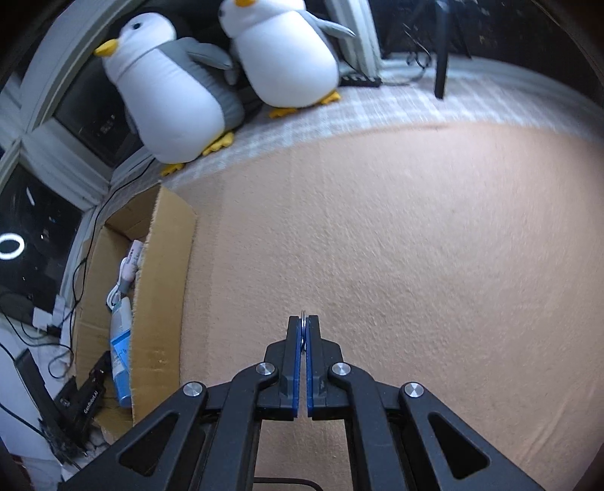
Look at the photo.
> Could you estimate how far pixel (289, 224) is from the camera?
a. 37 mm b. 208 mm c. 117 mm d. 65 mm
b.
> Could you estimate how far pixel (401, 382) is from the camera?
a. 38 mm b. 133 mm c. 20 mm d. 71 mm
b.
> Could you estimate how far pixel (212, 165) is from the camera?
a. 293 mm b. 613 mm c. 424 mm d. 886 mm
a.
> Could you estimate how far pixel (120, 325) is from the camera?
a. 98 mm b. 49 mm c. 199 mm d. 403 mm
c.
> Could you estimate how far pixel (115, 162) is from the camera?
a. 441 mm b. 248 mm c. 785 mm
a.
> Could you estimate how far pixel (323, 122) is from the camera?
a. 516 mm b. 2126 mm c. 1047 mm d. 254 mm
d.
